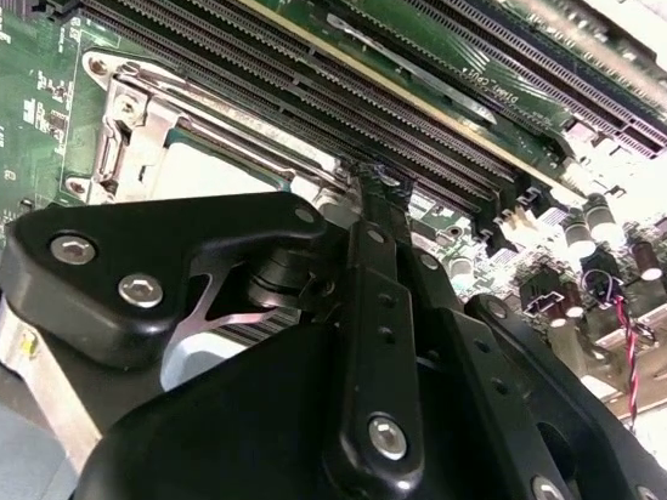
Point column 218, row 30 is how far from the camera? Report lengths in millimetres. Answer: 126 millimetres
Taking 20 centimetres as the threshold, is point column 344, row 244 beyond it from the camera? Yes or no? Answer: no
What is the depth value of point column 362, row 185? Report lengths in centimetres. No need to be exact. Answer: 14 centimetres
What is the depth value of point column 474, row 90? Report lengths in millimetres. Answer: 130 millimetres
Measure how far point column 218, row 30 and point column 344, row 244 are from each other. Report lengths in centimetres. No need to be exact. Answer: 7 centimetres
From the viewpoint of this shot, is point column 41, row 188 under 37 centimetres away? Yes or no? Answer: yes
